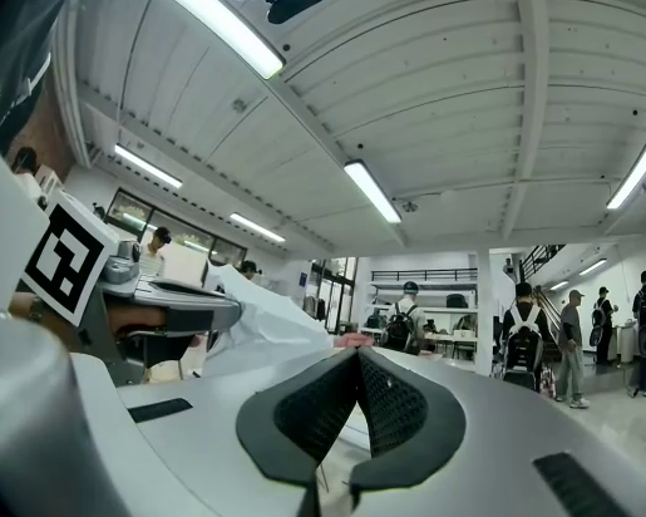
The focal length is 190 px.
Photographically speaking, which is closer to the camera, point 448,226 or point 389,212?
point 389,212

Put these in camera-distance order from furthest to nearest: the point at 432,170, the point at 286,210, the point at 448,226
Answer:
the point at 286,210, the point at 448,226, the point at 432,170

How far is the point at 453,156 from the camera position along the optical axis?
1546mm

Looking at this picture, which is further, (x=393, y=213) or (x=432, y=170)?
(x=393, y=213)

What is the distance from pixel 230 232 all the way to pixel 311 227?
7.937 feet

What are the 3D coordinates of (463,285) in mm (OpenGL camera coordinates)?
(2155, -433, -2416)

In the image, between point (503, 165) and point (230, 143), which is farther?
point (230, 143)

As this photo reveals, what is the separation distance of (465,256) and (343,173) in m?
6.835

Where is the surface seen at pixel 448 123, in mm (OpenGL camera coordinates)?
(1077, 1234, -1240)

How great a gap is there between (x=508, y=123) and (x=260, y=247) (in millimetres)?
5806

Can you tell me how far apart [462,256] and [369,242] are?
15.666 ft

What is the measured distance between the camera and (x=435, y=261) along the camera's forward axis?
6.516m

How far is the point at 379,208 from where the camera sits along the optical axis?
87.71 inches

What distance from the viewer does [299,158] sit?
7.192 feet

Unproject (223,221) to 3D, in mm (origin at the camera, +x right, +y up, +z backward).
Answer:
(-2608, 947, -4758)

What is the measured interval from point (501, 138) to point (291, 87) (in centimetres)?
200.2

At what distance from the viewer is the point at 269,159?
2320mm

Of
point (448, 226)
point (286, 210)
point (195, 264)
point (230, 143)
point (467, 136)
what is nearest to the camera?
point (467, 136)

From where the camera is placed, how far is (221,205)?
12.706ft

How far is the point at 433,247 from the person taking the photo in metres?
3.249

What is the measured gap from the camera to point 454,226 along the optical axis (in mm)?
2750

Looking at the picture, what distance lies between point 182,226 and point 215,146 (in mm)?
2943

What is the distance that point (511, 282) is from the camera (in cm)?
338.6
